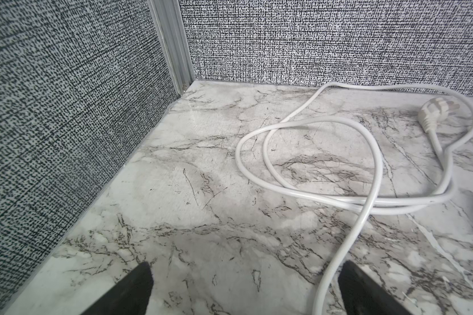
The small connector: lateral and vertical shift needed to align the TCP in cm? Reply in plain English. About 28 centimetres right and 3 centimetres up.
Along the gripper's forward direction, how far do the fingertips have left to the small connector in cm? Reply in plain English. 21 centimetres from the fingertips.
